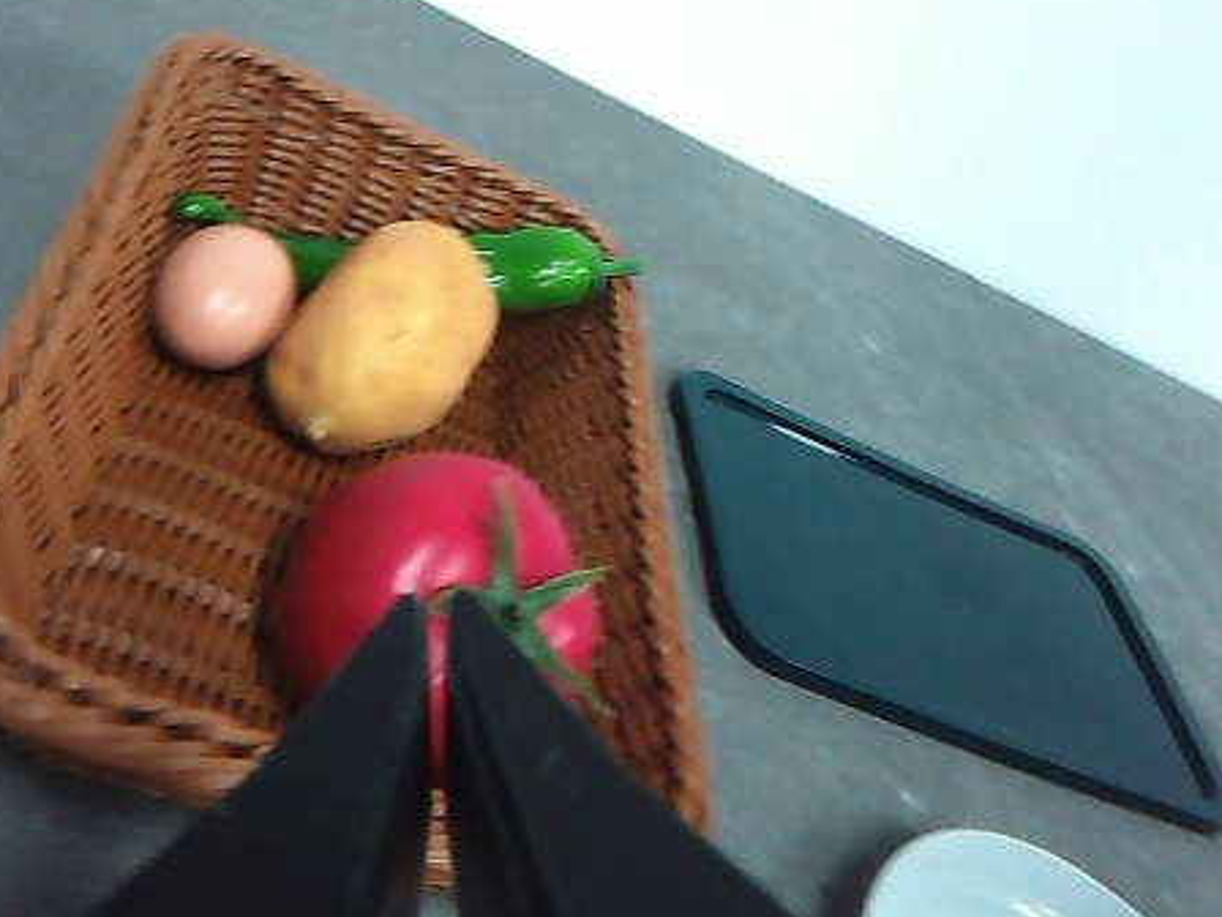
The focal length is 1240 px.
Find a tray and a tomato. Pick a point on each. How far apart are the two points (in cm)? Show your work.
Tray: pixel (118, 495), depth ≈ 35.0 cm
Tomato: pixel (413, 528), depth ≈ 30.0 cm
Difference across the image ≈ 8.4 cm
Depth difference = 35.0 - 30.0 = 5.0 cm
Straight-line distance = sqrt(difference across the image^2 + depth difference^2) = sqrt(8.4^2 + 5.0^2) = 9.8 cm
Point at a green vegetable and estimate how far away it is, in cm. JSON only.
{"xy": [541, 268], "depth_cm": 45.6}
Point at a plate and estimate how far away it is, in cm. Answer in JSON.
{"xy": [966, 901], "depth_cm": 41.0}
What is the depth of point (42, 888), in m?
0.276
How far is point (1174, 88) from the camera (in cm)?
80.3
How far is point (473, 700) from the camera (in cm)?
9.8
